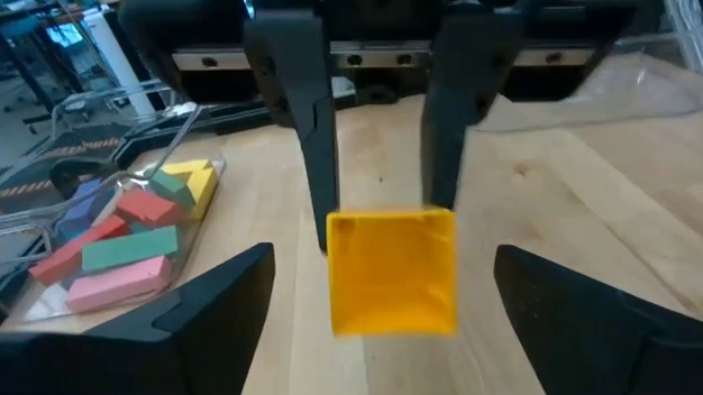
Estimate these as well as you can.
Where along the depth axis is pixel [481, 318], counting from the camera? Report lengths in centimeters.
Close to 22.4 cm.
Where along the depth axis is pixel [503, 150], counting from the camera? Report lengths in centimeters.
Close to 36.3 cm.
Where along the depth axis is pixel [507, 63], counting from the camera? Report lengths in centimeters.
Close to 13.0 cm.
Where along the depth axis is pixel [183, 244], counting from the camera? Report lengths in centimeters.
Close to 32.2 cm.
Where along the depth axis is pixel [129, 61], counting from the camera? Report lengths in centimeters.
Close to 205.0 cm.
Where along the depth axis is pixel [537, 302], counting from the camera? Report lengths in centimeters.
Close to 8.6 cm.
